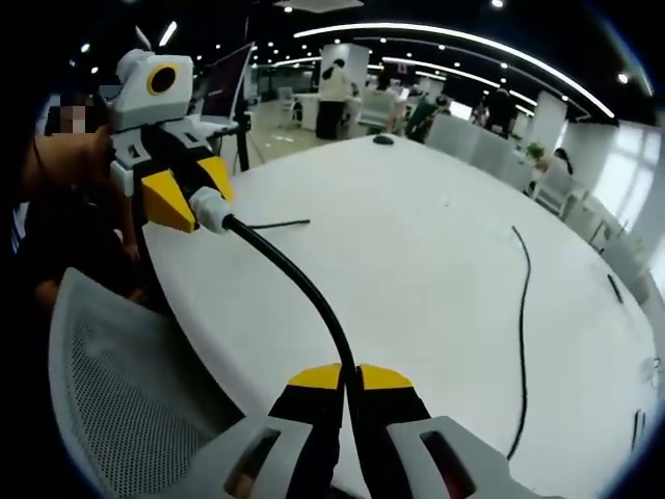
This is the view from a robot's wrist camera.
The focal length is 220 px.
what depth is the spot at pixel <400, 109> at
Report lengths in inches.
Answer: 96.2 inches
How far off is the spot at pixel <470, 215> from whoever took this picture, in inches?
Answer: 19.5 inches
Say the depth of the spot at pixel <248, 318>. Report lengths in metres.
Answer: 0.250 metres
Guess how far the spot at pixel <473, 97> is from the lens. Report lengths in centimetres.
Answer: 205.4 centimetres
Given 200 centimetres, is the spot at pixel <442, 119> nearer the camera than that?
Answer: yes
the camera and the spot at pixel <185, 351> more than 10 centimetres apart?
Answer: yes
